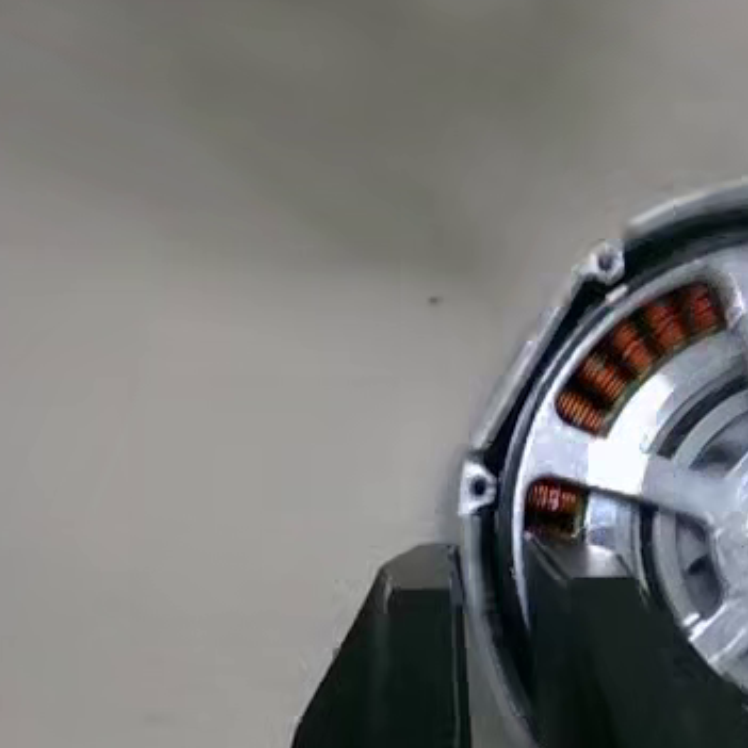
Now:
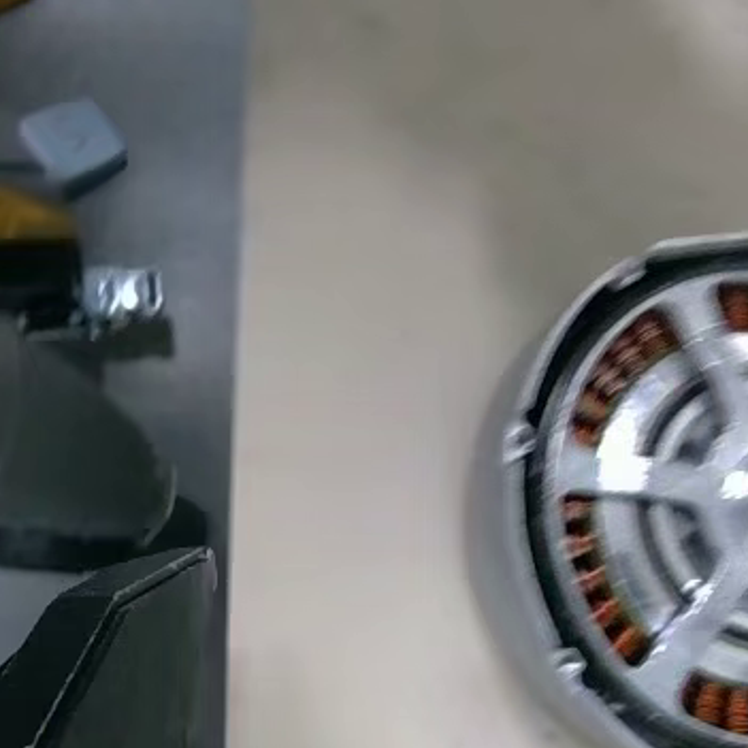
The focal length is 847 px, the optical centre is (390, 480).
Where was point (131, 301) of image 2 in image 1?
hidden
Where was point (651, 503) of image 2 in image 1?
moved
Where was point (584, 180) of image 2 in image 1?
out of view
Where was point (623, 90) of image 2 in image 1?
out of view
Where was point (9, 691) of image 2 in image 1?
on the gripper
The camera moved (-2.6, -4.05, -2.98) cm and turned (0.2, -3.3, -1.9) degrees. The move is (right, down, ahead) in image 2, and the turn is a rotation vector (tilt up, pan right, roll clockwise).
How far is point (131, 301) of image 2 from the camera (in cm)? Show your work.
In image 1: hidden, so can't triangulate
Estimated depth ≈ 76.9 cm
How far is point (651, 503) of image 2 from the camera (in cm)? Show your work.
In image 1: it moved, so can't triangulate
Estimated depth ≈ 14.8 cm
